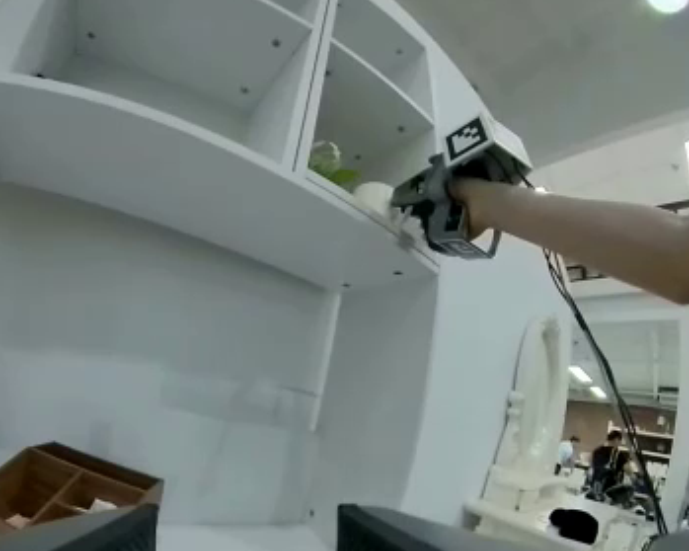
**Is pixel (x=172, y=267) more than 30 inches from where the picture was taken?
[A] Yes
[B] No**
[B] No

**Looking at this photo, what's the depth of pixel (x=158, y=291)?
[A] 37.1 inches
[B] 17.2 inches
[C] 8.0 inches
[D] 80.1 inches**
[B] 17.2 inches

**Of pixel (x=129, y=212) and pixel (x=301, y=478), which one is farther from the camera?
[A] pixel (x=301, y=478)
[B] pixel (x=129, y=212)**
[A] pixel (x=301, y=478)

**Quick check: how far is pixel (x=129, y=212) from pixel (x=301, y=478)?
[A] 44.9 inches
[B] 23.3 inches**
[B] 23.3 inches

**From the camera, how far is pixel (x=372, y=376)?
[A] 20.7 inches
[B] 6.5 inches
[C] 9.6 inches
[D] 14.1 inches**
[A] 20.7 inches

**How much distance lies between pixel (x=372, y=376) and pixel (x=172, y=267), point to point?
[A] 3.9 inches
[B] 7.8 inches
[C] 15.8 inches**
[C] 15.8 inches

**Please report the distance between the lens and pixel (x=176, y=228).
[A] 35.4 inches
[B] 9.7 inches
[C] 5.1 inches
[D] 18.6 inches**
[D] 18.6 inches

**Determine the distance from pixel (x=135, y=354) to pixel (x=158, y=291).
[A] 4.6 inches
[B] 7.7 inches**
[A] 4.6 inches

